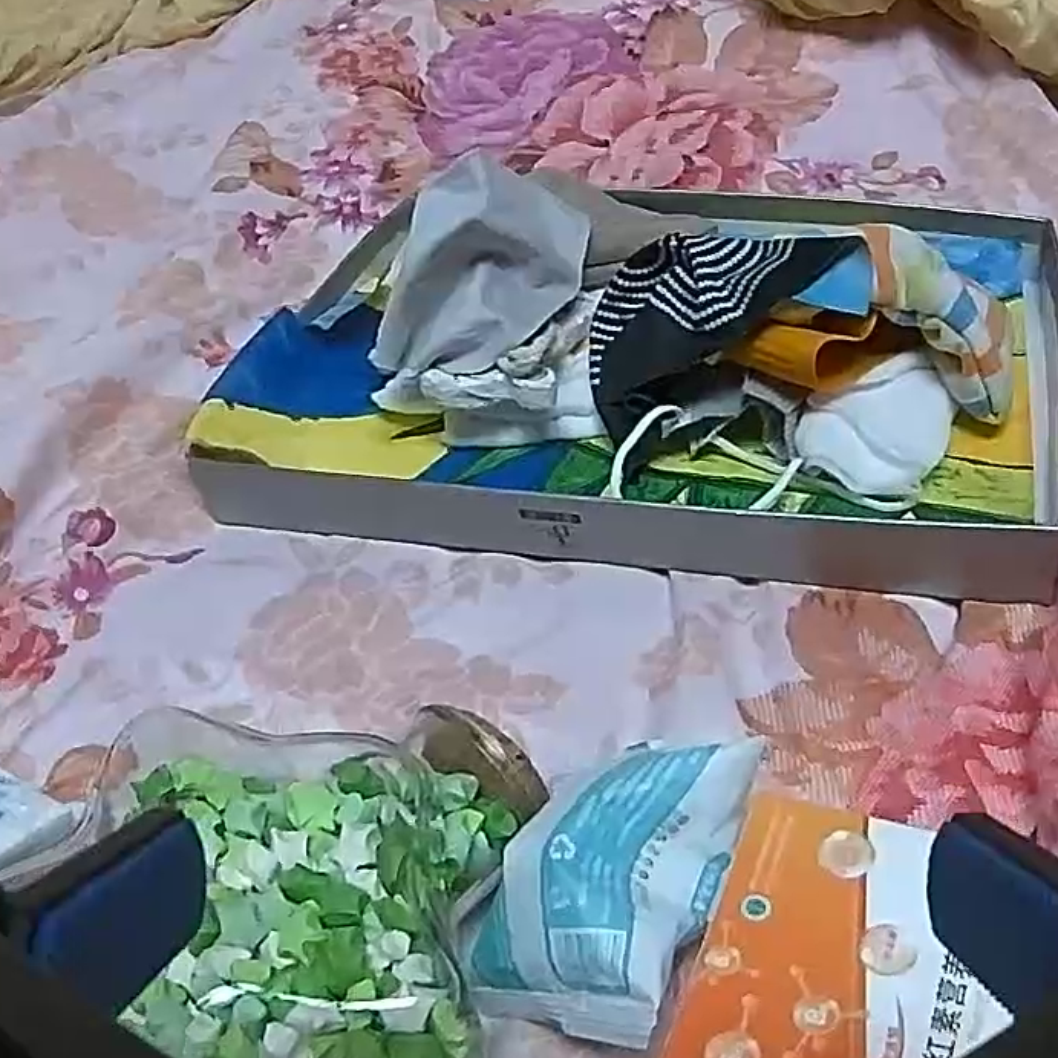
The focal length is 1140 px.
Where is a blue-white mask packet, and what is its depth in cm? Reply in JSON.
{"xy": [614, 885], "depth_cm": 27.0}
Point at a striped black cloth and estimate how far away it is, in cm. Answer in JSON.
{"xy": [691, 303], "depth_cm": 44.9}
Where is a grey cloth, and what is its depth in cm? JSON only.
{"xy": [476, 273], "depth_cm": 47.1}
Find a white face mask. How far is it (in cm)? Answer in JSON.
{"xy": [875, 418], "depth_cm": 44.1}
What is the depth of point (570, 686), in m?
0.382
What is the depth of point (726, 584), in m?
0.409
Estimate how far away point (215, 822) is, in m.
0.297
